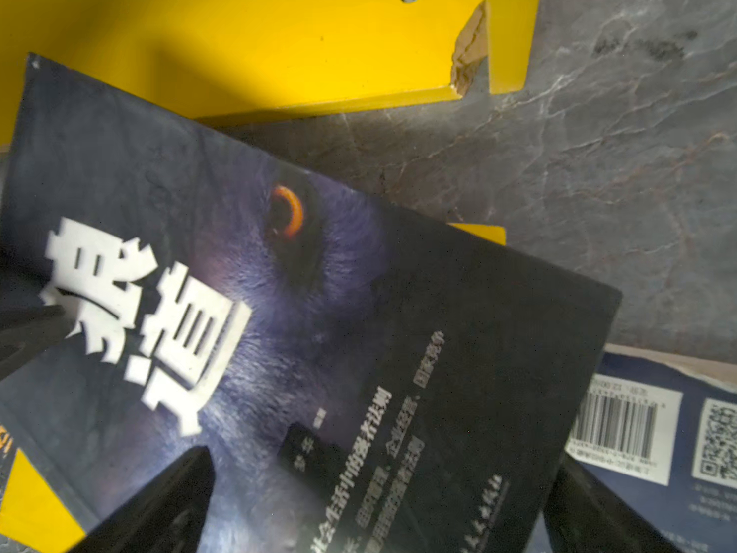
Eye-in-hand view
the book at <300, 329> horizontal side vs hand: left
end effector advance needed to reach the book at <300, 329> (mm): 24
Camera frame vertical offset sign from the gripper's centerline for the book at <300, 329>: up
